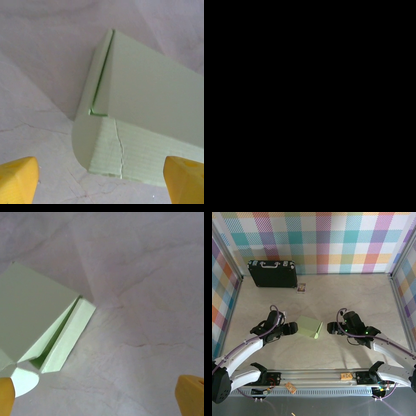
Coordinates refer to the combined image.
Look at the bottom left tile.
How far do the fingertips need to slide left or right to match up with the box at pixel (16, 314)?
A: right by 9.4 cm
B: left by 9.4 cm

B

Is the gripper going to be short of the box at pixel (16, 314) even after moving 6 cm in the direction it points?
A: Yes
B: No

A

